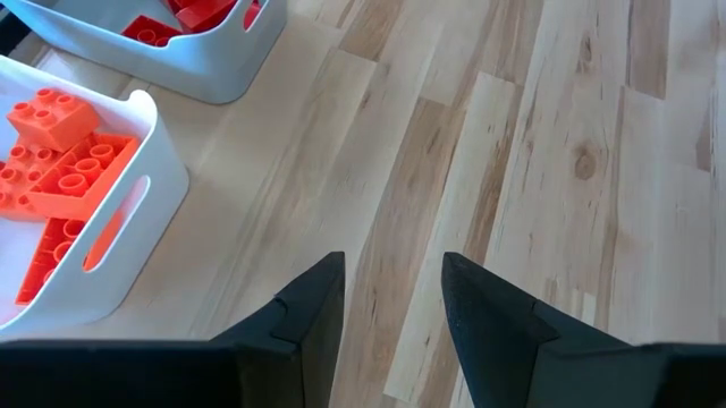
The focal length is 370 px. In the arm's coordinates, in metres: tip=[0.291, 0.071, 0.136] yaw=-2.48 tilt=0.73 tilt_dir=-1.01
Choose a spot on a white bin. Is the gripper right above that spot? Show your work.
White bin: pixel (208, 62)
Going straight down, the gripper lands at: (361, 317)
Gap right in the picture ≈ -0.107 m
Gap up in the picture ≈ 0.156 m
Picture right, in the arm's axes = (cos(yaw), sin(yaw)) = (cos(-2.48), sin(-2.48)) = (-0.789, -0.614)
Picture up, in the arm's axes = (-sin(yaw), cos(yaw)) = (0.614, -0.789)
Move = gap right × picture right + gap up × picture up = -0.107 × (-0.789, -0.614) + 0.156 × (0.614, -0.789) = (0.180, -0.057) m
New position = tip + move = (0.291, 0.071) + (0.180, -0.057) = (0.471, 0.014) m
Distance to move = √(0.180² + (-0.057)²) = 0.189 m
Lined up (within 0.02 m)? 0.189 ≥ 0.02, so no
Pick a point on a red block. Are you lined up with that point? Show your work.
Red block: pixel (197, 22)
Going straight down, the gripper lands at: (361, 317)
Gap right in the picture ≈ -0.131 m
Gap up in the picture ≈ 0.216 m
Picture right, in the arm's axes = (cos(yaw), sin(yaw)) = (cos(-2.48), sin(-2.48)) = (-0.789, -0.614)
Picture up, in the arm's axes = (-sin(yaw), cos(yaw)) = (0.614, -0.789)
Move = gap right × picture right + gap up × picture up = -0.131 × (-0.789, -0.614) + 0.216 × (0.614, -0.789) = (0.236, -0.090) m
New position = tip + move = (0.291, 0.071) + (0.236, -0.090) = (0.527, -0.019) m
Distance to move = √(0.236² + (-0.090)²) = 0.253 m
Lined up (within 0.02 m)? 0.253 ≥ 0.02, so no
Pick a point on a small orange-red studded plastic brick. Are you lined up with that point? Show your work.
Small orange-red studded plastic brick: pixel (53, 119)
Going straight down, the gripper lands at: (361, 317)
Gap right in the picture ≈ -0.193 m
Gap up in the picture ≈ 0.110 m
Picture right, in the arm's axes = (cos(yaw), sin(yaw)) = (cos(-2.48), sin(-2.48)) = (-0.789, -0.614)
Picture up, in the arm's axes = (-sin(yaw), cos(yaw)) = (0.614, -0.789)
Move = gap right × picture right + gap up × picture up = -0.193 × (-0.789, -0.614) + 0.110 × (0.614, -0.789) = (0.220, 0.032) m
New position = tip + move = (0.291, 0.071) + (0.220, 0.032) = (0.511, 0.103) m
Distance to move = √(0.220² + 0.032²) = 0.222 m
Lined up (within 0.02 m)? 0.222 ≥ 0.02, so no
